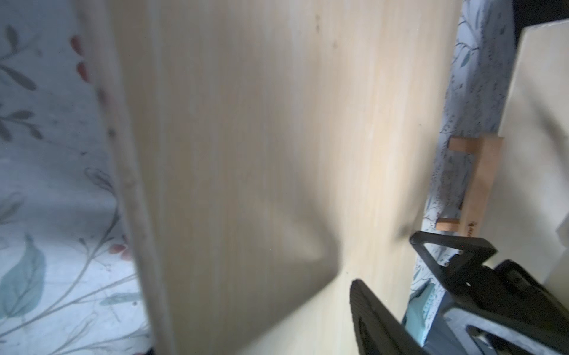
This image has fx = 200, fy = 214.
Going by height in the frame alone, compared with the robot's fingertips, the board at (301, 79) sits higher.
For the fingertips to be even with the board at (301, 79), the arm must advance 0.007 m.
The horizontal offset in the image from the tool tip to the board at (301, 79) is 0.005 m right.
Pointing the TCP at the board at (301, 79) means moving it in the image up.
